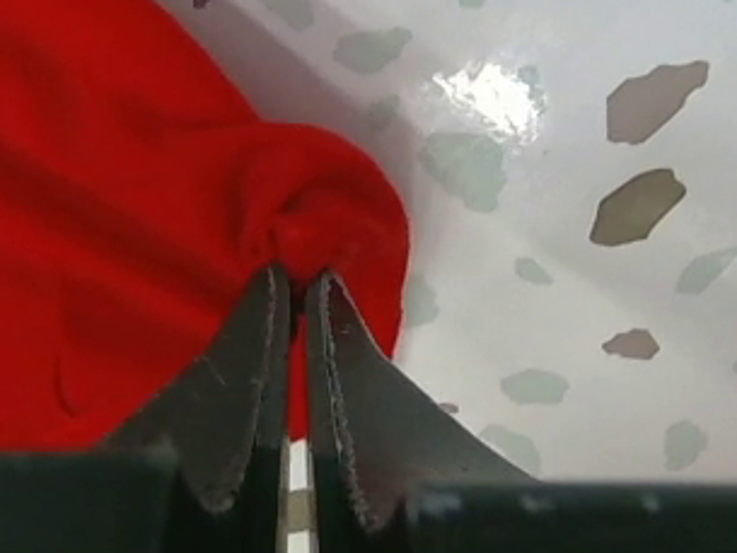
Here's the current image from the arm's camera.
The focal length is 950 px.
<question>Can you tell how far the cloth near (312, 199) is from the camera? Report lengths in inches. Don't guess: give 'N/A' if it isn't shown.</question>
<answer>I'd say 6.5 inches.</answer>
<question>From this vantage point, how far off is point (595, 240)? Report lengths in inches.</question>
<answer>The depth is 7.5 inches.</answer>
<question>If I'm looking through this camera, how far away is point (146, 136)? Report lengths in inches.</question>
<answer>6.7 inches from the camera.</answer>
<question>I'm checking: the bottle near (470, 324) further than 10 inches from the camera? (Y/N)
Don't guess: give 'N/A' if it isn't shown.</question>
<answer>N/A</answer>
